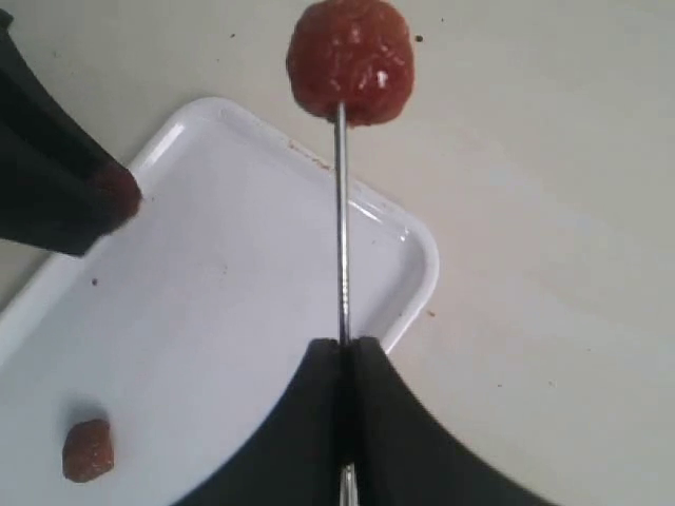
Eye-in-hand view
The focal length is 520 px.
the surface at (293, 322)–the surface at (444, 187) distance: 105 millimetres
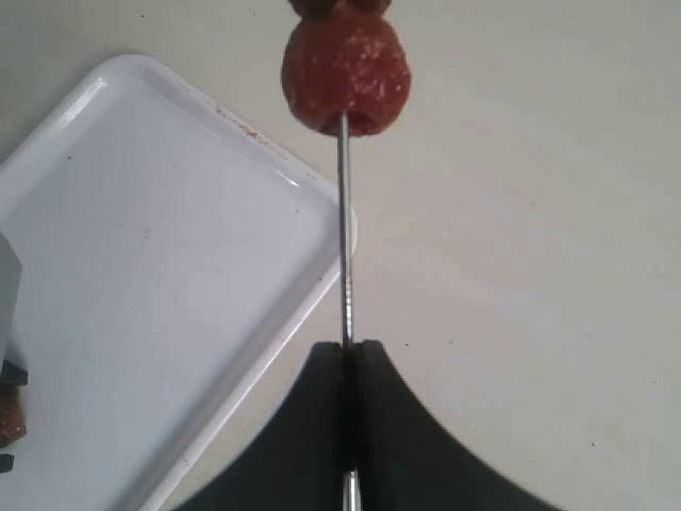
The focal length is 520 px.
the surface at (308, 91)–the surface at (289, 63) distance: 8 millimetres
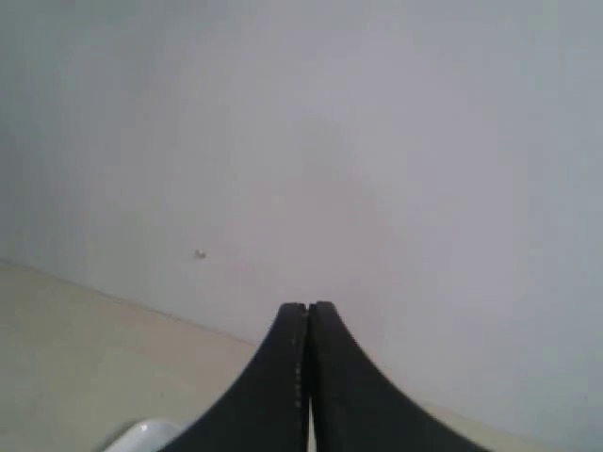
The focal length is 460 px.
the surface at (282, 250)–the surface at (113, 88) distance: 359 millimetres
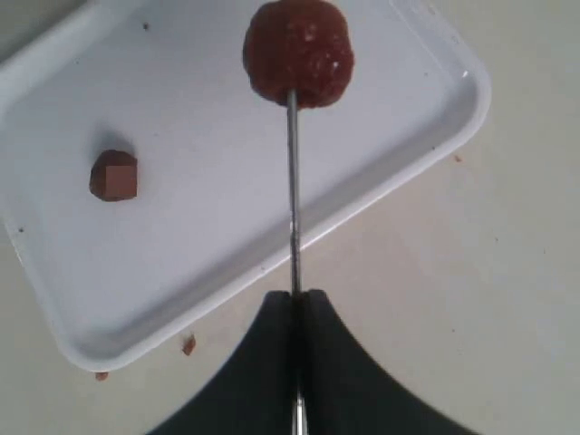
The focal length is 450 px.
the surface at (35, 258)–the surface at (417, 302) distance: 212 millimetres
